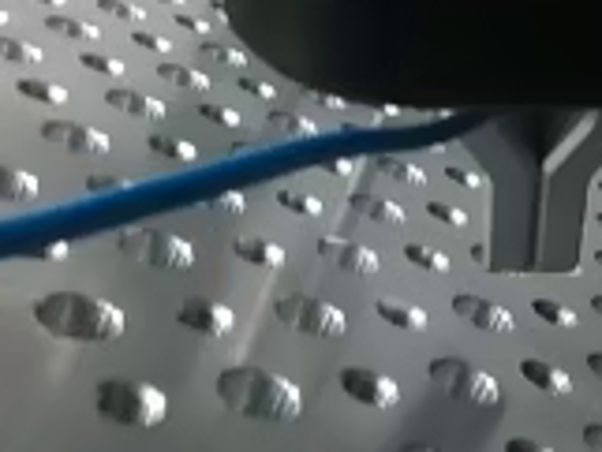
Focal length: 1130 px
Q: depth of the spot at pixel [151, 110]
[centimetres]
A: Approximately 18.0 cm.
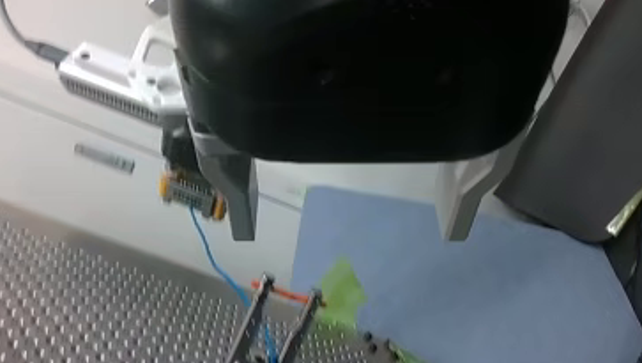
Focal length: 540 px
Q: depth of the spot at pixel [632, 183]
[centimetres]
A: Approximately 112.9 cm.
